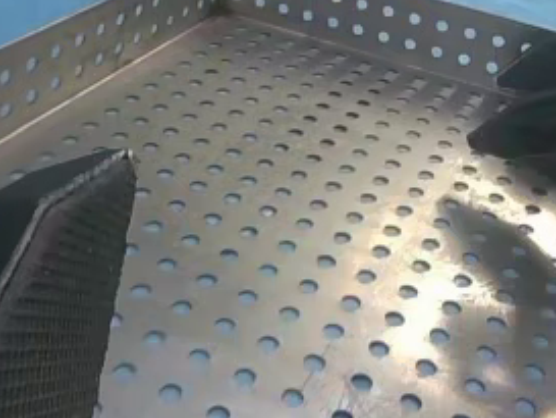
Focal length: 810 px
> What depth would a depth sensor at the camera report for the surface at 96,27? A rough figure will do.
35 cm
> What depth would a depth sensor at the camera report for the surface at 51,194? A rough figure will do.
8 cm
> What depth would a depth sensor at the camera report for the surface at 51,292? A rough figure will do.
8 cm
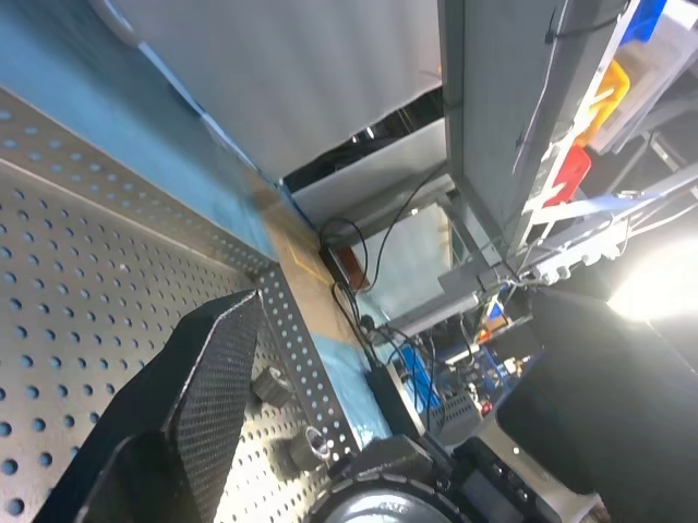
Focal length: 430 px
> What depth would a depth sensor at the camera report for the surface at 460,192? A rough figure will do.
101 cm
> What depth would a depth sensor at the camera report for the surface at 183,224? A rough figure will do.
38 cm
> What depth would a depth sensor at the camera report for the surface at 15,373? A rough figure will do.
18 cm
